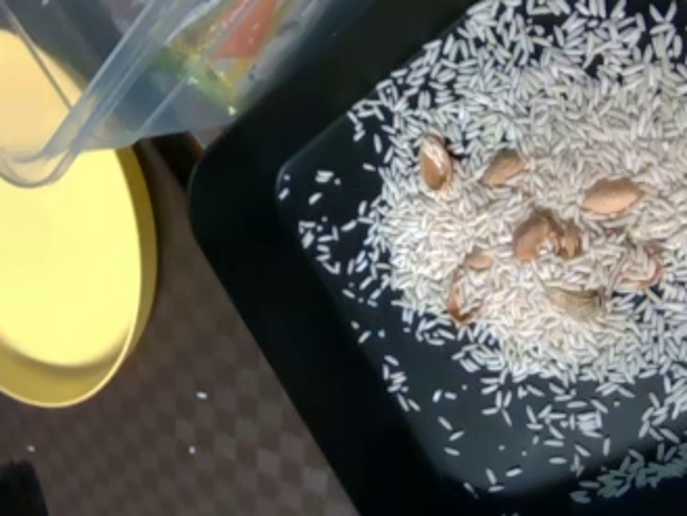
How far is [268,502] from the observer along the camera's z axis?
31.4 cm

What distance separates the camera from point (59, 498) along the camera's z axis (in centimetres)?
40.0

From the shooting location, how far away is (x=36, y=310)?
1.202 ft

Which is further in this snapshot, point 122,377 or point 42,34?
point 122,377

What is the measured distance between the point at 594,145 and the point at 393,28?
2.89 inches

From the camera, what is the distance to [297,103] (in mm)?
234

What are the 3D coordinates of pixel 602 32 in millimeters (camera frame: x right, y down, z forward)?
(77, -67, 199)

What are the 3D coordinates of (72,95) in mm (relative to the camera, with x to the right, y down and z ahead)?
(-84, -50, 214)

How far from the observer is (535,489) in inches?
9.57

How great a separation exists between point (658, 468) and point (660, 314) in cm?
5.4

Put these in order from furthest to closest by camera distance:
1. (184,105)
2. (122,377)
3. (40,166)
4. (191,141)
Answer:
1. (122,377)
2. (191,141)
3. (184,105)
4. (40,166)

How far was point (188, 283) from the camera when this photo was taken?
1.010ft

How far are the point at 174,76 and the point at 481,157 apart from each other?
0.354 ft

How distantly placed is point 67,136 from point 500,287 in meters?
0.142

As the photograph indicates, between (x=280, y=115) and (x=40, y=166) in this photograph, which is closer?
(x=40, y=166)

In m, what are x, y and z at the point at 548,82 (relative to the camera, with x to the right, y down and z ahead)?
(0.064, -0.054, 0.209)

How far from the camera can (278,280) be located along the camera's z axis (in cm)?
26.4

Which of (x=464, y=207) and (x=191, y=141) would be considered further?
(x=191, y=141)

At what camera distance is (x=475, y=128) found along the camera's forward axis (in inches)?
8.84

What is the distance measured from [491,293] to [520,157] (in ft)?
0.157

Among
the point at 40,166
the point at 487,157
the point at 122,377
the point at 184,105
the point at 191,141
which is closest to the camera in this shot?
the point at 40,166

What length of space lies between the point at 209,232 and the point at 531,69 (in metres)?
0.123

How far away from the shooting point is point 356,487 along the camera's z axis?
0.245 metres
